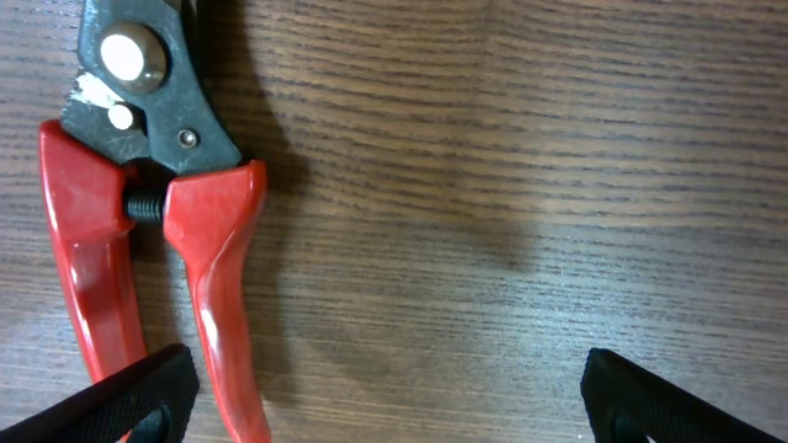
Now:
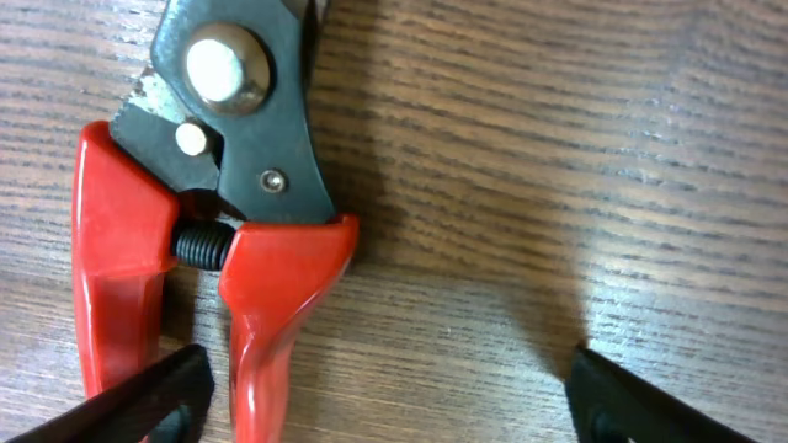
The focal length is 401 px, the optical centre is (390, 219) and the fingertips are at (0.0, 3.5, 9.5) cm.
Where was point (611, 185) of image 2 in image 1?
[461, 132]
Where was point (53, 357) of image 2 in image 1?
[32, 329]
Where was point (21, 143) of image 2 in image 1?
out of view
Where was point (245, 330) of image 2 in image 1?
[191, 263]
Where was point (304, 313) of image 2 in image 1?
[235, 241]
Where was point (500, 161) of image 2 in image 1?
[370, 121]
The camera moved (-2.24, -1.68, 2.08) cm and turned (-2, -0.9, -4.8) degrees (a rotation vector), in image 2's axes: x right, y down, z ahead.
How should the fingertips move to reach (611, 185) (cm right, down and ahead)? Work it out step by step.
Same point in image 1: (461, 132)
Lens distortion: small
With the camera's turn undone = (461, 132) rotated by (2, 0.9, 4.8) degrees = (476, 124)
Disparity in x = 476 − 611 = -135 px
Pixels from centre = 476 − 390 = 86 px
Depth = (focal length × move right − pixels from centre × move ahead) / disparity = (401 × (-2.24) − 86 × 2.08) / (-135) = (-898.24 − 178.88) / (-135) = -1077.12 / (-135) = 8.0 cm
Right of the camera = (x − centre x) × depth / focal length = (611 − 390) × 8.0 / 401 = 4.4 cm
Down from the camera = (y − centre y) × depth / focal length = (185 − 219) × 8.0 / 401 = -0.7 cm
From the fingertips = (right, down, depth) − fingertips = (4.4, -0.7, 8.0) − (0.0, 3.5, 9.5) = (4.4, -4.2, -1.5) cm
Is that point where the fingertips would close? no
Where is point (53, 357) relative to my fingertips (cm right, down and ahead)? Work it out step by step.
Same point in image 1: (32, 329)
Lens distortion: small
With the camera's turn undone = (32, 329) rotated by (2, 0.9, 4.8) degrees = (39, 283)
Disparity in y = 283 − 357 = -74 px
Pixels from centre = 283 − 219 = 64 px
Depth = (focal length × move down − pixels from centre × move ahead) / disparity = (401 × (-1.68) − 64 × 2.08) / (-74) = (-673.68 − 133.12) / (-74) = -806.8 / (-74) = 10.9 cm
Right of the camera = (x − centre x) × depth / focal length = (53 − 390) × 10.9 / 401 = -9.2 cm
Down from the camera = (y − centre y) × depth / focal length = (357 − 219) × 10.9 / 401 = 3.8 cm
From the fingertips = (right, down, depth) − fingertips = (-9.2, 3.8, 10.9) − (0.0, 3.5, 9.5) = (-9.2, 0.3, 1.4) cm
Is that point where the fingertips would close? no
